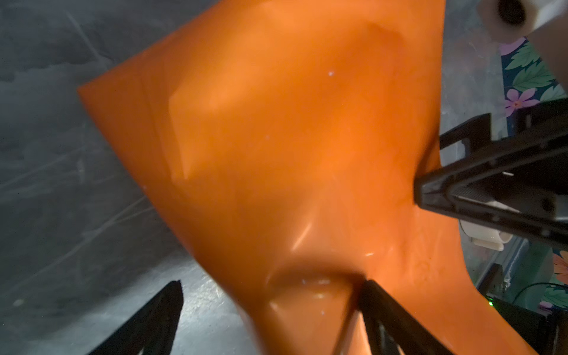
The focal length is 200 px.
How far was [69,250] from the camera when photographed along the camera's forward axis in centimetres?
9.3

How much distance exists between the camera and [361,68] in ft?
0.215

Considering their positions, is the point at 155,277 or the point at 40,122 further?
the point at 155,277

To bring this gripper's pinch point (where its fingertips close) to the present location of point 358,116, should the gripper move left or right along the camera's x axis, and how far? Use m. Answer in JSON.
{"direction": "right", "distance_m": 0.030}

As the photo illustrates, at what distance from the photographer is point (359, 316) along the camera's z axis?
93 mm

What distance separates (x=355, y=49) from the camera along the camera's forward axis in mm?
63

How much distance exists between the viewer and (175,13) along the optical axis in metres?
0.109

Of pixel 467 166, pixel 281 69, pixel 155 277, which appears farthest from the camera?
pixel 155 277

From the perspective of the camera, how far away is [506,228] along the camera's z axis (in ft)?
0.295

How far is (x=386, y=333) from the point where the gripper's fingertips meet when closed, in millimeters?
48

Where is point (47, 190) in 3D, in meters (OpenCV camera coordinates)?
(-0.102, 0.004, 0.088)

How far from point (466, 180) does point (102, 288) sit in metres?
0.179

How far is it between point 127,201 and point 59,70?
62 millimetres

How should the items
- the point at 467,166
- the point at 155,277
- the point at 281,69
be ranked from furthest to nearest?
the point at 155,277
the point at 467,166
the point at 281,69

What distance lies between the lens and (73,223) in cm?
9.3

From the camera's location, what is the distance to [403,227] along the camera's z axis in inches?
4.20

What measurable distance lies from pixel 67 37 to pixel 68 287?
0.356ft

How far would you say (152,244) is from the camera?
10.9cm

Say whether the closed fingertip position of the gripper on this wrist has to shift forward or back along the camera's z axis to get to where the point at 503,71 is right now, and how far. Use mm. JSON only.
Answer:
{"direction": "forward", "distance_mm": 259}

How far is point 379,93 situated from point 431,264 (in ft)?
0.390

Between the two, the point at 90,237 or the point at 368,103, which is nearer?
the point at 368,103

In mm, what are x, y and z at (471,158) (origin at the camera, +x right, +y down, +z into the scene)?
(83, -8, 83)

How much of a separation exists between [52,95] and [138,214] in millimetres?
61

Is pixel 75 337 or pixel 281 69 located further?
pixel 75 337

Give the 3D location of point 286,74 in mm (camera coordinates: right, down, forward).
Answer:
(4, -28, 57)

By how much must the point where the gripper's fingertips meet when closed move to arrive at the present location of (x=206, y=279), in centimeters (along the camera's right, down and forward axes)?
(-4.1, 0.7, 2.9)

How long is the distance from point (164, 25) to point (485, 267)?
1.785ft
